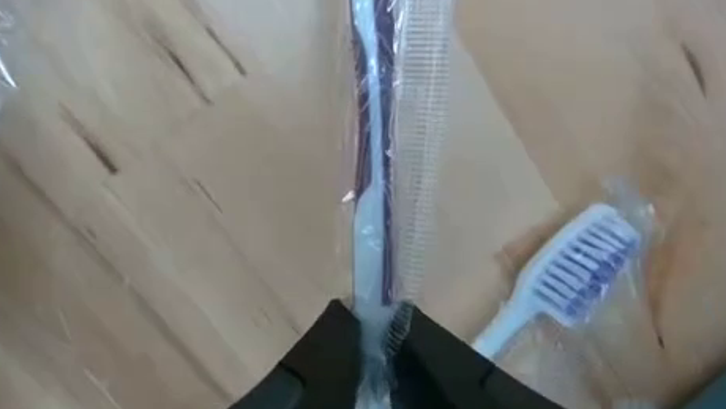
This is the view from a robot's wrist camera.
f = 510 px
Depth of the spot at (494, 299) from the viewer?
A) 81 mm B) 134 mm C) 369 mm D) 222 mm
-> B
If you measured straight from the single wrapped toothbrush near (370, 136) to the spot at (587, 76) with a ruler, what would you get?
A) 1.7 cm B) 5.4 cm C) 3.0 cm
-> B
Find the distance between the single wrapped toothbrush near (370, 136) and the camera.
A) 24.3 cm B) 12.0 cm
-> B
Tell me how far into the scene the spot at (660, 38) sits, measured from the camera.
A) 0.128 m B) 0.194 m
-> A
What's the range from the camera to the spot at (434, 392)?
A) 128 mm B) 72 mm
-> B
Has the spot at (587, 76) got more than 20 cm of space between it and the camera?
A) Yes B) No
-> B
